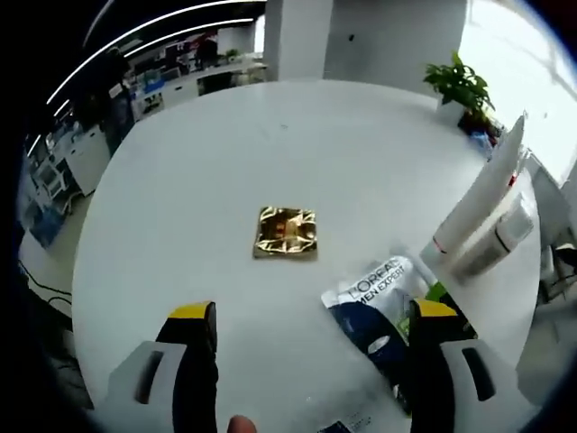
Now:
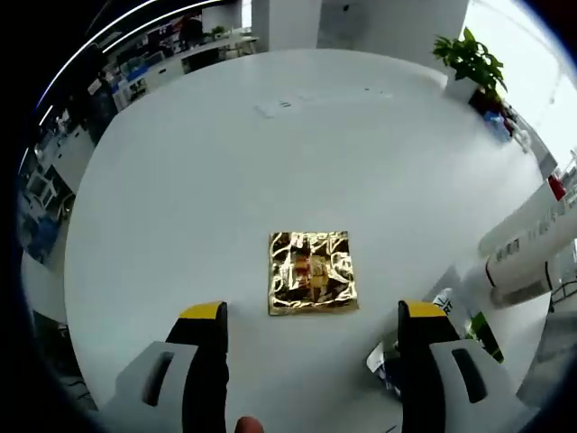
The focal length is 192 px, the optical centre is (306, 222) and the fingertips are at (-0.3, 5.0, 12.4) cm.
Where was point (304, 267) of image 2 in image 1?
[281, 228]
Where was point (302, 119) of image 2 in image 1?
[298, 138]
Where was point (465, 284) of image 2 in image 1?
[421, 256]
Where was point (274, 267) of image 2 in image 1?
[261, 228]
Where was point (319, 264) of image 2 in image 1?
[292, 227]
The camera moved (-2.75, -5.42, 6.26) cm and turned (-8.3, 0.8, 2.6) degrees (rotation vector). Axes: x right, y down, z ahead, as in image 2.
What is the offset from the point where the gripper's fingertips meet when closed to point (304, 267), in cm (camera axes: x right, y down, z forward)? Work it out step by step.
In image 1: (281, 228)
Lens distortion: small
With the camera's turn undone = (281, 228) rotated by (8.3, -0.8, -2.6) degrees = (278, 201)
Disparity in y = 201 − 267 = -66 px
Pixels from centre = 201 − 222 = -21 px
Depth = (focal length × move down − pixels from centre × move ahead) ÷ disparity = (192 × (-5.42) − (-21) × 6.26) ÷ (-66) = (-1040.64 − (-131.46)) ÷ (-66) = -909.18 ÷ (-66) = 13.8 cm
Right of the camera = (x − centre x) × depth ÷ focal length = (304 − 306) × 13.8 ÷ 192 = -0.1 cm
Down from the camera = (y − centre y) × depth ÷ focal length = (267 − 222) × 13.8 ÷ 192 = 3.2 cm
Offset = (right, down, depth) − fingertips = (-0.1, 3.2, 13.8) − (-0.3, 5.0, 12.4) = (0.2, -1.8, 1.4) cm
Between the fingers? maybe
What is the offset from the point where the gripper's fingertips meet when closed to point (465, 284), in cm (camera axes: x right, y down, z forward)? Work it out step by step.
In image 1: (421, 256)
Lens distortion: too large to triangulate
Estimated depth ≈ 13.2 cm
Right of the camera ≈ 15.7 cm
Down from the camera ≈ 6.1 cm
Offset = (right, down, depth) − fingertips = (15.7, 6.1, 13.2) − (-0.3, 5.0, 12.4) = (16.0, 1.1, 0.8) cm
Between the fingers? no
